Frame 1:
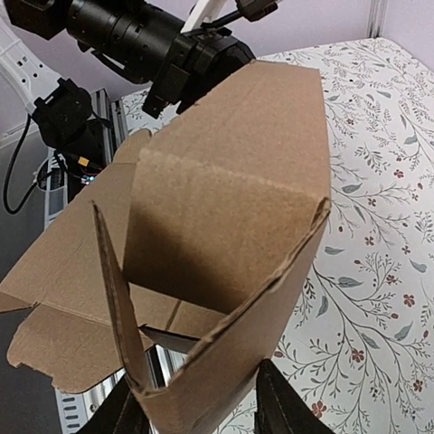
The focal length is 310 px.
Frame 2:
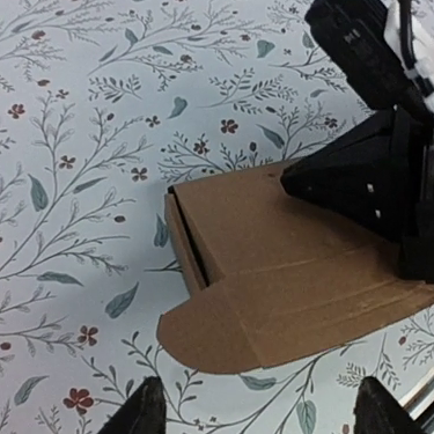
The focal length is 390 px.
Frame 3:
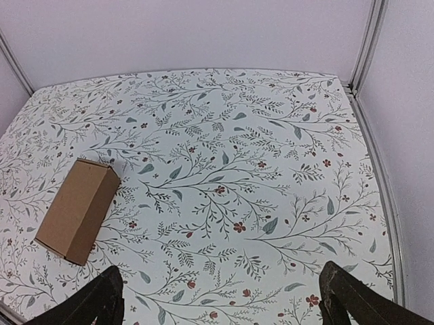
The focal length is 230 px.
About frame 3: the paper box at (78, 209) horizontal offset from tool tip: Left: 23.4 cm
